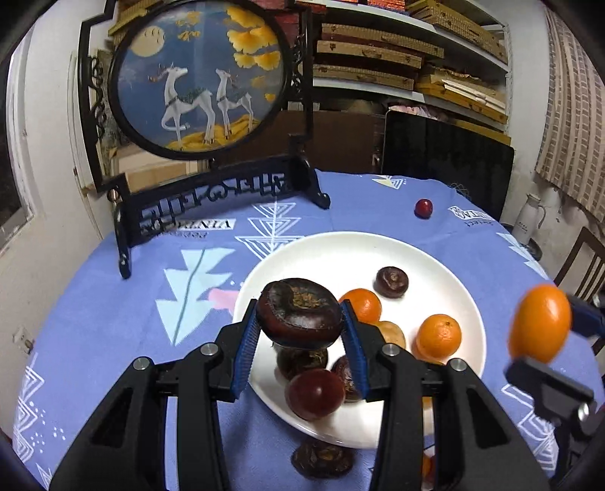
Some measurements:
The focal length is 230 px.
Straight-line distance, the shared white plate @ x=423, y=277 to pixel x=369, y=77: 108cm.
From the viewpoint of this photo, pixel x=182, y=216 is 37cm away.
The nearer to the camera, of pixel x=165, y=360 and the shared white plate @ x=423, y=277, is pixel x=165, y=360.
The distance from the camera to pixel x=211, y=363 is 7cm.
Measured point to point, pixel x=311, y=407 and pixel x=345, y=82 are 121cm apart.
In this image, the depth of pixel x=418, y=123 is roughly 91cm.
